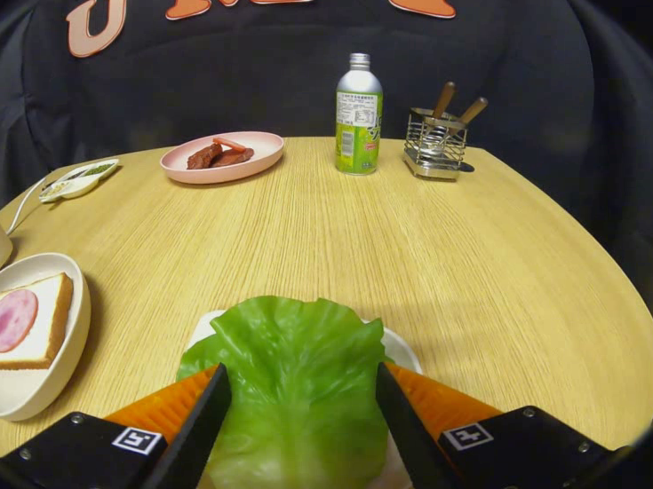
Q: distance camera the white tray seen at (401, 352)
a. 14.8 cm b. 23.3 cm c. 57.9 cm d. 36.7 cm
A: a
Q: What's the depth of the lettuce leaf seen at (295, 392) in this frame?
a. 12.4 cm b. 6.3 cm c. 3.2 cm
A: a
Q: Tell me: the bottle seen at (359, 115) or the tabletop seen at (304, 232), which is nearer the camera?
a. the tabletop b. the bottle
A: a
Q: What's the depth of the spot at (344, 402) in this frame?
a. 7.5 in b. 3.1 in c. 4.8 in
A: c
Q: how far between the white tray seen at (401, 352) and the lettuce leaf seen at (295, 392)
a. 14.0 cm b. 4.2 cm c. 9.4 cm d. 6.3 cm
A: d
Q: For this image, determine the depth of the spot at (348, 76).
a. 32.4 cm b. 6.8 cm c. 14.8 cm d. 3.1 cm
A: a
